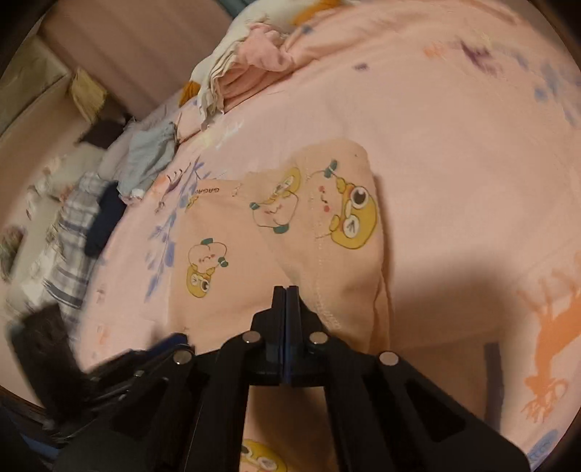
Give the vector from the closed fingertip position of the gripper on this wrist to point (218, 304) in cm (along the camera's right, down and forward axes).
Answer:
(-5.2, 1.1, 1.7)

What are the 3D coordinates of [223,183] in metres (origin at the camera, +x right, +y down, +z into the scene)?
(-0.067, -0.054, 0.211)

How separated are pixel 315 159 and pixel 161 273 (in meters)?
0.25

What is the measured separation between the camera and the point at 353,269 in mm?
98

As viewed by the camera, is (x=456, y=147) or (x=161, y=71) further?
(x=161, y=71)

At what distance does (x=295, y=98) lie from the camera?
0.957 feet

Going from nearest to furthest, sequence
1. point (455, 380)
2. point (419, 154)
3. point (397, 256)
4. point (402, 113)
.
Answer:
point (455, 380), point (397, 256), point (419, 154), point (402, 113)

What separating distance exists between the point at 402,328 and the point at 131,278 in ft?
1.35

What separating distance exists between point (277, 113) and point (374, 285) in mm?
297

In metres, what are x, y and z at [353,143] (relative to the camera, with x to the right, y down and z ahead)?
(0.035, -0.053, 0.115)

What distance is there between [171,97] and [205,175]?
50.87 inches

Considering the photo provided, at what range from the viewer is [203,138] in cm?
41.5

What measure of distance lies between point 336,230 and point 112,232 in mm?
793

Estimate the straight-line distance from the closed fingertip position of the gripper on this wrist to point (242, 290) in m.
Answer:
0.03

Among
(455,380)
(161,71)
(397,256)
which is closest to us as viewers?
(455,380)

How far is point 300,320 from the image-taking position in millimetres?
89

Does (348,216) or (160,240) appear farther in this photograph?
(160,240)

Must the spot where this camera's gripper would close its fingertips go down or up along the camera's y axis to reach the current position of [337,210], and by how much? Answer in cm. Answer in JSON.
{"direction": "up", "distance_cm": 5.0}

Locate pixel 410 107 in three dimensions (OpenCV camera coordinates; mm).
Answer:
(113, -123, 162)

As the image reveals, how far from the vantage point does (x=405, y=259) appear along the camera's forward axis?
0.11m

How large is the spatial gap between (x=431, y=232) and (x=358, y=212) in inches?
1.92

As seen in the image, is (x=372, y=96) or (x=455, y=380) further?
(x=372, y=96)

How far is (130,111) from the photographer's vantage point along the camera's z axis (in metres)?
1.15

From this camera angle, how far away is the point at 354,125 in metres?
0.19

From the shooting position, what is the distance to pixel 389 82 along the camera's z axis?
19.8 centimetres

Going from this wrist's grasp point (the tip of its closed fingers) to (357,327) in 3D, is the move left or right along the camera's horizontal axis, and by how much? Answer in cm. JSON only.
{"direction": "right", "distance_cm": 2.8}

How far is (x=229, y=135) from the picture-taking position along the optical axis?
36.2cm
